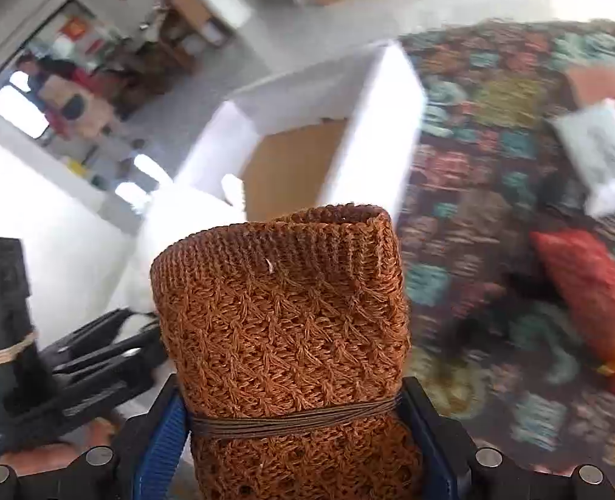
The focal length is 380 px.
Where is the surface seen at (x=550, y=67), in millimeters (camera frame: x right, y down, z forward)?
(313, -243, 368)

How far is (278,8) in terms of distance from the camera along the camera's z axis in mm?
3485

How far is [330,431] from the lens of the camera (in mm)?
92

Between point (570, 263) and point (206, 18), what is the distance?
465.5cm

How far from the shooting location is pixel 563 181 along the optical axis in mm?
293

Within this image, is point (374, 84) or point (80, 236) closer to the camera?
point (374, 84)

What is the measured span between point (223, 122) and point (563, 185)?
1.562 ft

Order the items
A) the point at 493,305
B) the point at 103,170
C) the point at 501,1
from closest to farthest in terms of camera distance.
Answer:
1. the point at 493,305
2. the point at 501,1
3. the point at 103,170

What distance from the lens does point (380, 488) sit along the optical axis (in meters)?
0.09

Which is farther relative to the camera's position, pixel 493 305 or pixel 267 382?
pixel 493 305

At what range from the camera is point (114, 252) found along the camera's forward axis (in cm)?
194.9

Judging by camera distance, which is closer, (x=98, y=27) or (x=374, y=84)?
(x=374, y=84)

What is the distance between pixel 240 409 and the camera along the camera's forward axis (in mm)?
92

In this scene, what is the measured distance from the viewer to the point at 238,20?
13.063ft

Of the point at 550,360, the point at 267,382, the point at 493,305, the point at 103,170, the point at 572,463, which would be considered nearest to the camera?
the point at 267,382

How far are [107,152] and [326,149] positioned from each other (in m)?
4.05

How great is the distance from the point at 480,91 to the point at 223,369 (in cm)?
46.7

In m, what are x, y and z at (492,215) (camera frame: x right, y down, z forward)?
(0.173, -0.036, 0.321)

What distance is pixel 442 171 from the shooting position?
383 mm

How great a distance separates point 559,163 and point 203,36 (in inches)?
178.38

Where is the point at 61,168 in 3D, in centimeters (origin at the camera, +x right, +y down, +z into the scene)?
(-247.6, -89.2, 315.7)

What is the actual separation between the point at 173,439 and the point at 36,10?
235.33 inches

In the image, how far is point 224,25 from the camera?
12.832 ft
